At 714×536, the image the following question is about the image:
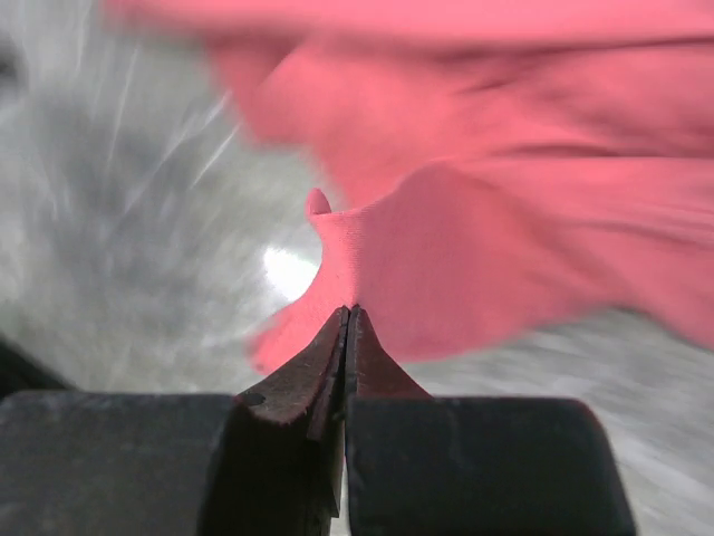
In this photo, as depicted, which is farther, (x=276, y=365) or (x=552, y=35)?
(x=276, y=365)

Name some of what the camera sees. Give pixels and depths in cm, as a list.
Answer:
- red t-shirt (502, 268): 24.5 cm

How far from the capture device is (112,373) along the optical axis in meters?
0.321

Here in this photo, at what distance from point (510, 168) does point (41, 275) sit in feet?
1.123

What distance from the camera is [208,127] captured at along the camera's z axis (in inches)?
11.31

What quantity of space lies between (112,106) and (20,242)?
13.0 cm

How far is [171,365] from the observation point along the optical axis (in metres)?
0.309

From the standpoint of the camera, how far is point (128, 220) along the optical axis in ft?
1.006

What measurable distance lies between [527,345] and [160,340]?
245mm

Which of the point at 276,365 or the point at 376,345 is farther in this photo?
the point at 276,365

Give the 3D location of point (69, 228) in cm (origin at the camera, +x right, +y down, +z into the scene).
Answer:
(-21.8, -2.7, 31.9)

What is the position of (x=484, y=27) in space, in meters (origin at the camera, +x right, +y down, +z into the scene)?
(0.066, -0.133, 0.244)

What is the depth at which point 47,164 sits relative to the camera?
1.046ft

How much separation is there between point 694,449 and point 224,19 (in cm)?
37.6

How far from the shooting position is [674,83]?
22.6cm

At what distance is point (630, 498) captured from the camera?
0.811ft

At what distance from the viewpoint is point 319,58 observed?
267 mm

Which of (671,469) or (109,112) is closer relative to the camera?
(671,469)
